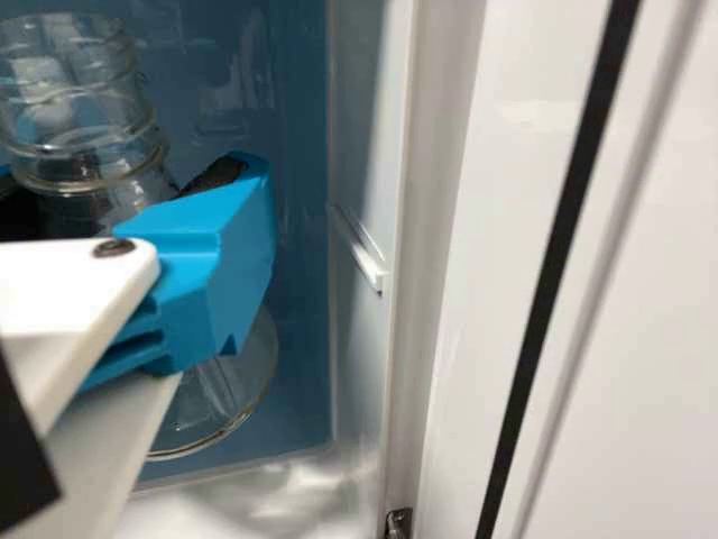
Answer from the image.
Out of the spot at x=518, y=291 and the spot at x=675, y=173, the one further from the camera is the spot at x=518, y=291.
From the lens, the spot at x=525, y=107 is about 113 mm away.
From the viewpoint, the spot at x=469, y=337 is farther than the spot at x=599, y=412 by approximately 23 mm.
Measured from the camera, the closer of the spot at x=565, y=495 and the spot at x=399, y=522 is the spot at x=565, y=495.
The estimated distance from the spot at x=565, y=495 to the spot at x=675, y=173 is 96 mm.
Taking depth into account, the spot at x=599, y=412 and the spot at x=469, y=337 are 39 mm apart.
